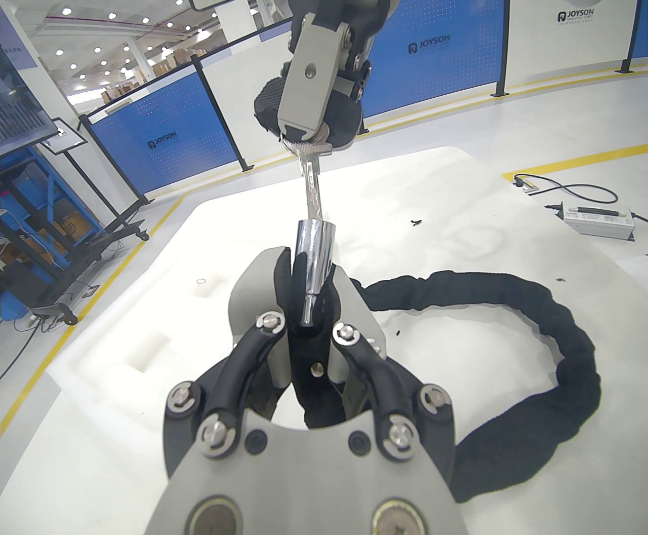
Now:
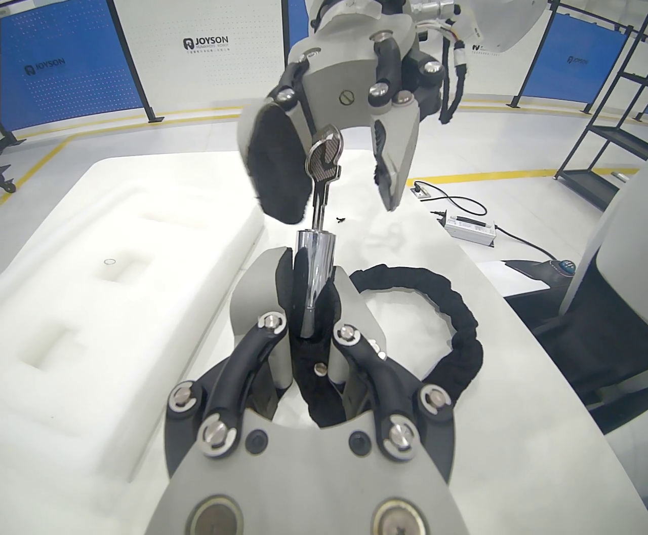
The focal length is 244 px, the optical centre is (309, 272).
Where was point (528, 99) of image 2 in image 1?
[640, 61]
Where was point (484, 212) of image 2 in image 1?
[614, 198]
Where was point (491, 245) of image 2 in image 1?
[630, 238]
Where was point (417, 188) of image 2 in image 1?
[519, 182]
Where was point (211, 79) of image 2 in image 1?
hidden
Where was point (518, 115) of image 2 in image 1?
[632, 80]
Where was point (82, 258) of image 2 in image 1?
[181, 279]
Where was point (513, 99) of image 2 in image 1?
[623, 64]
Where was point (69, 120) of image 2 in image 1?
[184, 180]
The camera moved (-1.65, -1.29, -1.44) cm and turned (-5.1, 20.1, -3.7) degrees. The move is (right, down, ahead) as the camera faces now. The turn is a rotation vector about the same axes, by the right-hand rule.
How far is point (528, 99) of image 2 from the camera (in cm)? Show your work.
In image 1: (640, 61)
Lens distortion: too large to triangulate
Depth: about 309.0 cm
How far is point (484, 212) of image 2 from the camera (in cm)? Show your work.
In image 1: (614, 198)
Lens distortion: too large to triangulate
Depth: about 148.9 cm
